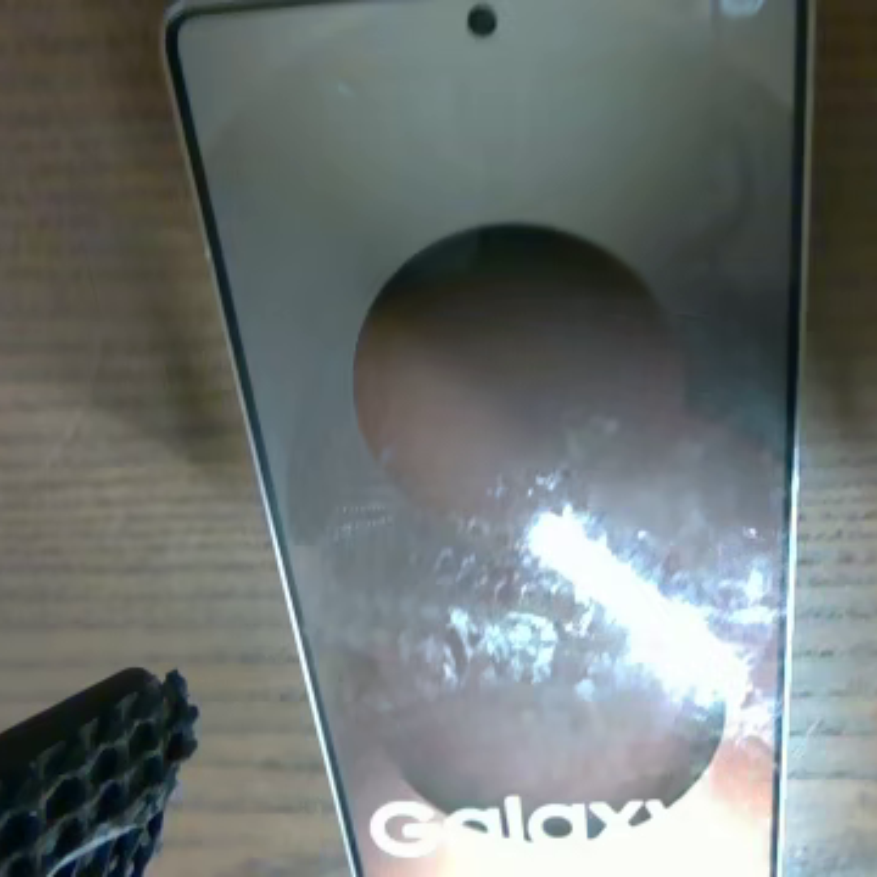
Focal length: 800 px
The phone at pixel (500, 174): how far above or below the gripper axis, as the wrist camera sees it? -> up 5.9 cm
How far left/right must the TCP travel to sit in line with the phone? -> left 0.6 cm
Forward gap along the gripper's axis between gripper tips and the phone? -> 2.8 cm
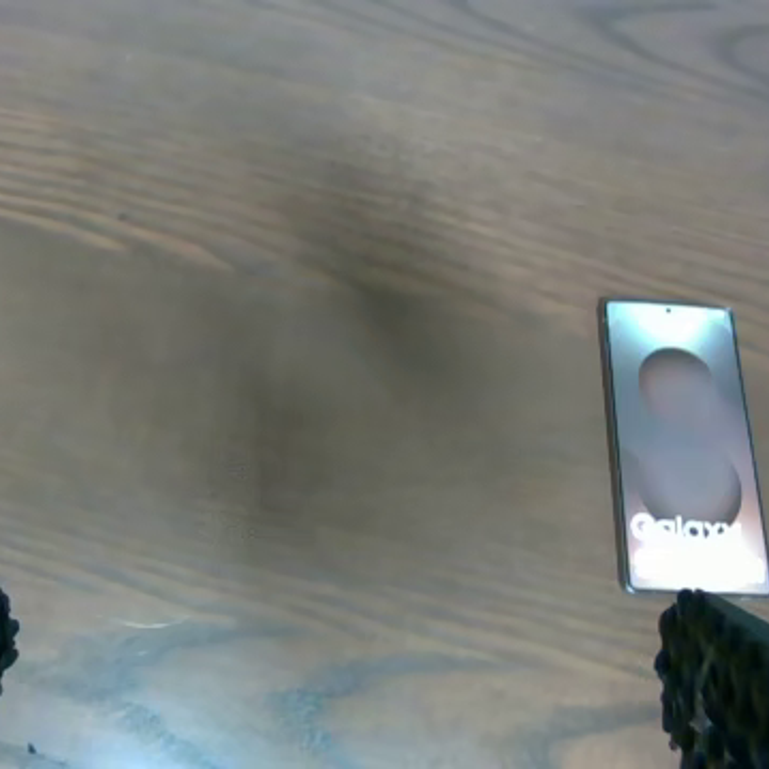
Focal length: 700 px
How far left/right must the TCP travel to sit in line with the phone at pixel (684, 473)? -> right 18.9 cm
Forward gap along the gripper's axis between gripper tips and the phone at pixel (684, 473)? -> 24.5 cm
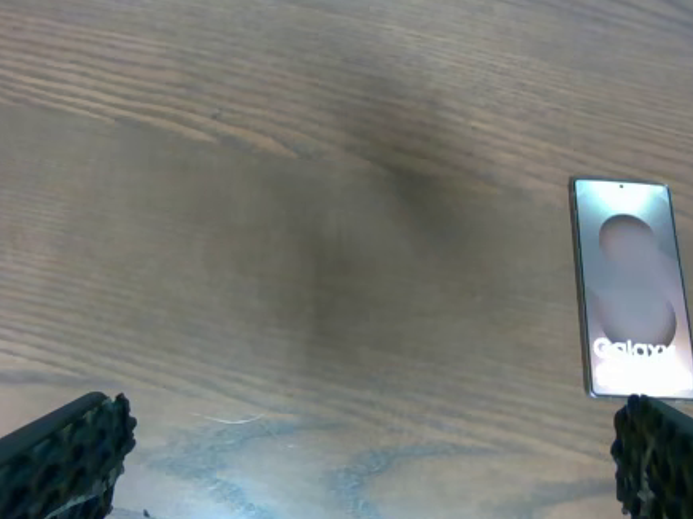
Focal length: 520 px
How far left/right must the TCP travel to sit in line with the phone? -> right 18.9 cm
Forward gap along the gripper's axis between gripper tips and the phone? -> 24.5 cm
